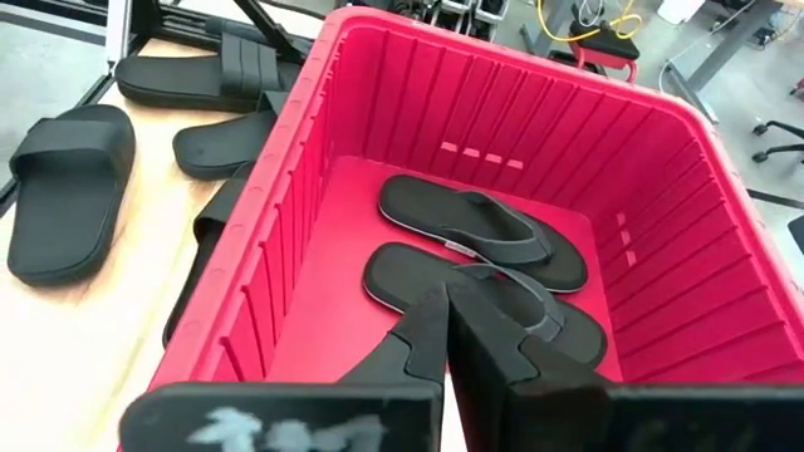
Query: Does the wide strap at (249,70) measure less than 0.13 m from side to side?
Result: yes
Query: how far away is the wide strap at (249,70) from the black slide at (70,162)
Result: 23.9 cm
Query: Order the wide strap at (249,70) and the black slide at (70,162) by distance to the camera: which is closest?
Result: the black slide
